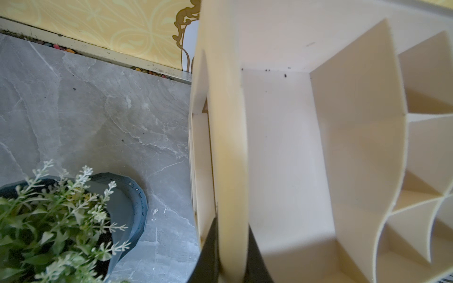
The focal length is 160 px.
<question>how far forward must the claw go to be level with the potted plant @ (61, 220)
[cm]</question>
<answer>Close to 3.0 centimetres.</answer>
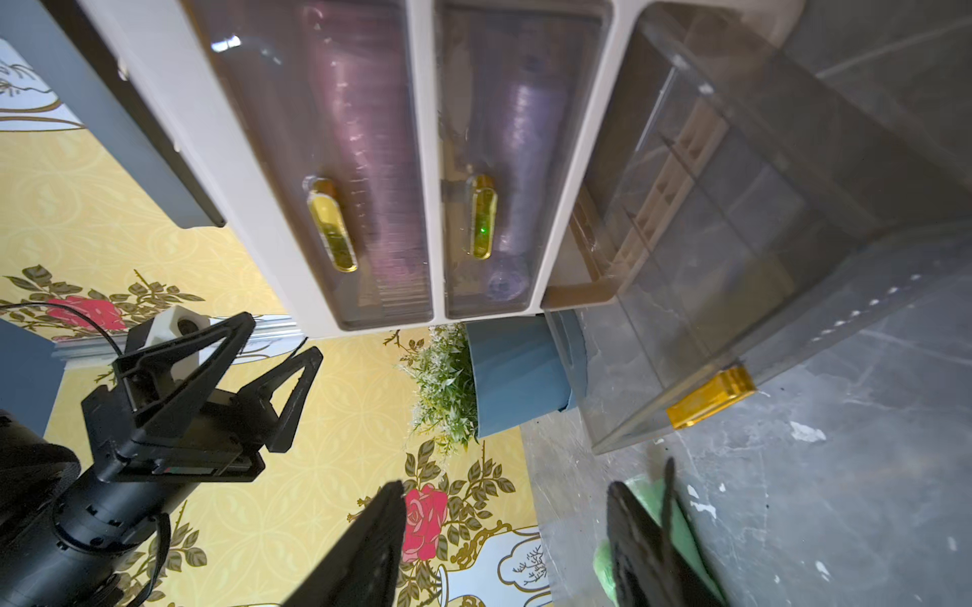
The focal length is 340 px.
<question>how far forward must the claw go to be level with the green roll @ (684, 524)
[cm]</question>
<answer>Close to 8.8 centimetres.</answer>
